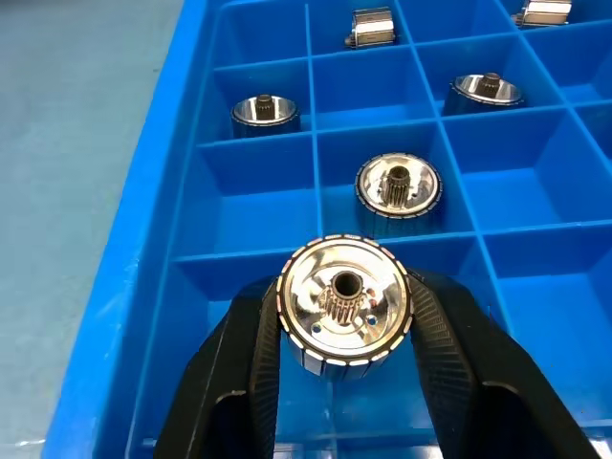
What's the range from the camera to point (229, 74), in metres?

0.195 m.

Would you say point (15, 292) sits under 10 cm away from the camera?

Nope.

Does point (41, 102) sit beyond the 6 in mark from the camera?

Yep.

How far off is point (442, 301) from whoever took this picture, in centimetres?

8.0 cm.

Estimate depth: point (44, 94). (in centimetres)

27.8 cm.

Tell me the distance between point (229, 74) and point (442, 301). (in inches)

6.5 in.

